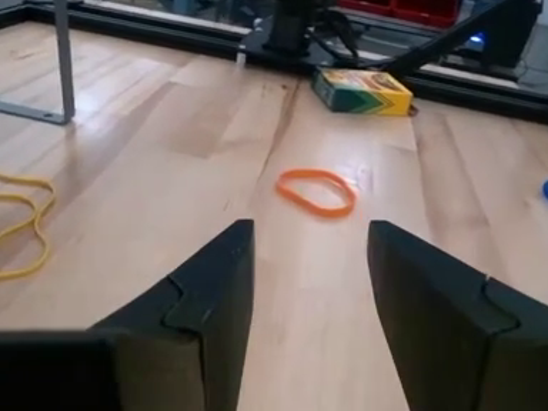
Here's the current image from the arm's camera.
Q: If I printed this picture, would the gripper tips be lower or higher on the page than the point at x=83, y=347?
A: higher
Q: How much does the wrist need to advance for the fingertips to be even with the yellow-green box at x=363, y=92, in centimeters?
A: about 41.2 centimeters
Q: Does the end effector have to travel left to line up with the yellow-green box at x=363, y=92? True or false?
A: false
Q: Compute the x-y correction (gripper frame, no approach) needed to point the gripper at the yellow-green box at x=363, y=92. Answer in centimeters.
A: right 8.9 centimeters; down 4.4 centimeters
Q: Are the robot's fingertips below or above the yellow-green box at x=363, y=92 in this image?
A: below
